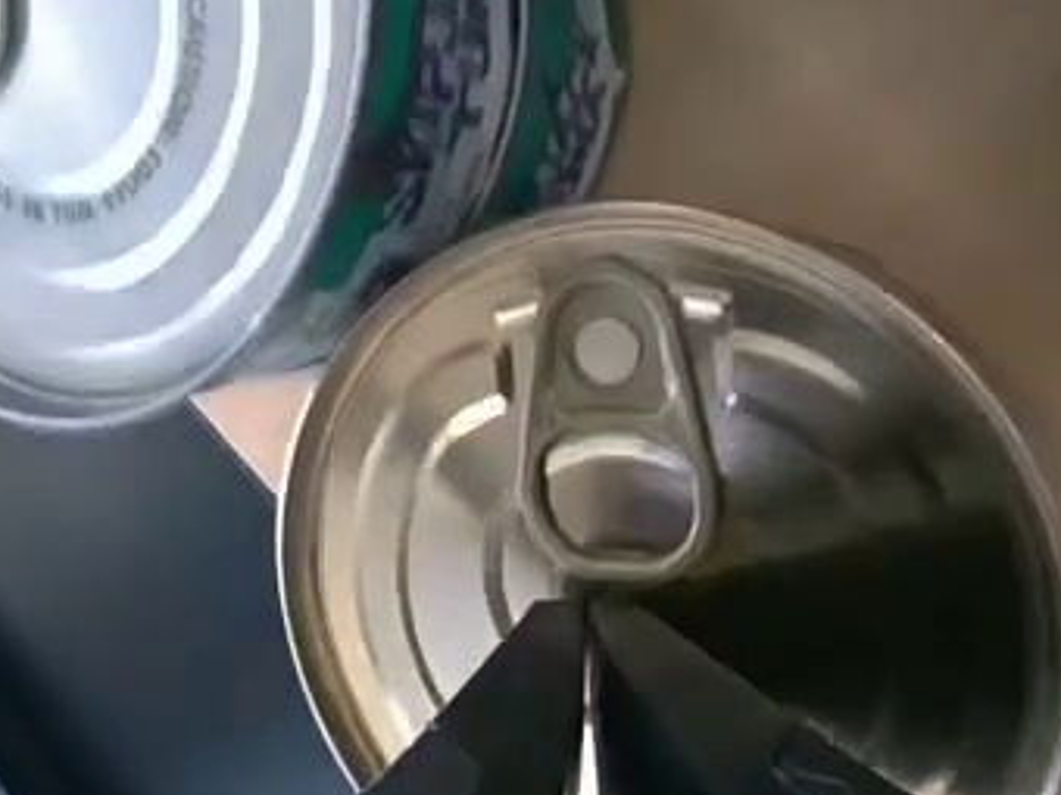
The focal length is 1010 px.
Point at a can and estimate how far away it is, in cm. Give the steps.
Position in the image: (647, 406)
Endpoints: (287, 474), (1054, 544)
Size in pixels = √((1054 - 287)² + (544 - 474)²) = 770 px
Actual size ≈ 7.8 cm
Depth = focal length × actual size / size in pixels = 1010 × 7.8 / 770 = 10.2 cm
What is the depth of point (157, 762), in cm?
29.0
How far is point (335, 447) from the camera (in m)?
0.111
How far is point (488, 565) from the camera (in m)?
0.109
